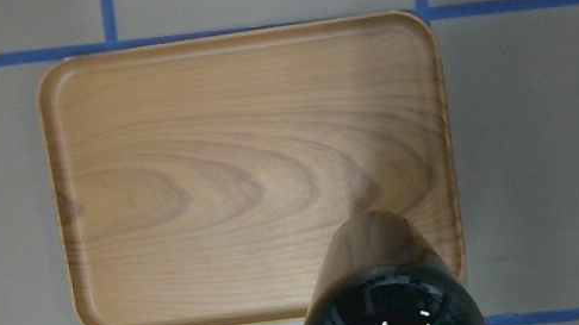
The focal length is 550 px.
### How wide does the tray measure in cm? Round it.
31 cm

### Depth estimate for the tray, please. [cm] Round it.
43 cm

